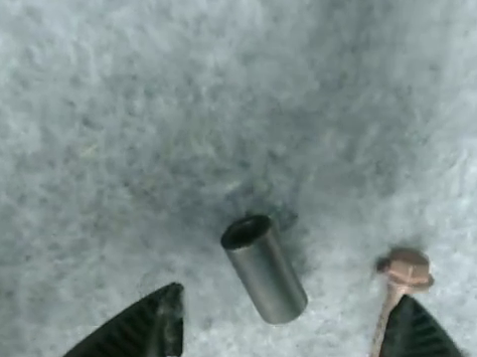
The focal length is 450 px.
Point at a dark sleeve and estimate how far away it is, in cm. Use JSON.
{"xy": [263, 268], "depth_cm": 14.5}
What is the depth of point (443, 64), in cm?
16.3
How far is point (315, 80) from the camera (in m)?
0.146
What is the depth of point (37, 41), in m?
0.116
